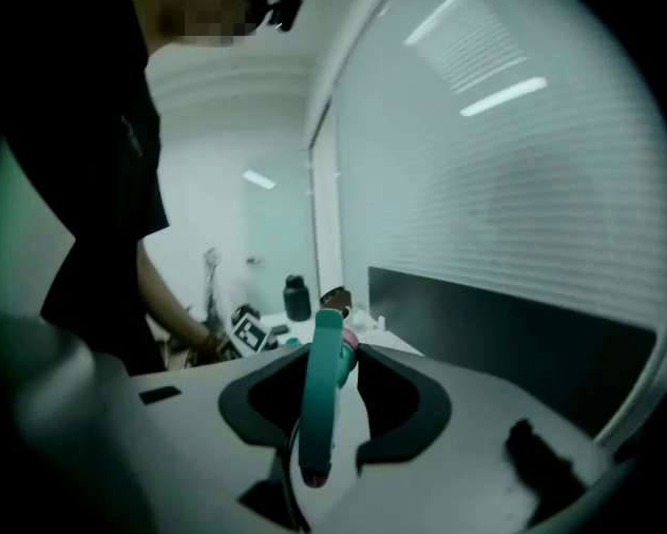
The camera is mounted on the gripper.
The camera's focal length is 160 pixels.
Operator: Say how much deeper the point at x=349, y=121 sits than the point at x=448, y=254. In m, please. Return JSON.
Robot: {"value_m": 0.34}
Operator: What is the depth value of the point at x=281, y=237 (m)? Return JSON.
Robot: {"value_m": 1.72}
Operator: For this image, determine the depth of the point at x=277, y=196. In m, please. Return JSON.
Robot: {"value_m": 1.64}
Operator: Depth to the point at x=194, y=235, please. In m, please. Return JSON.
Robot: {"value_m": 1.50}
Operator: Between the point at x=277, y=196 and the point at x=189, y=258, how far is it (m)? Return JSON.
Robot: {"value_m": 1.29}
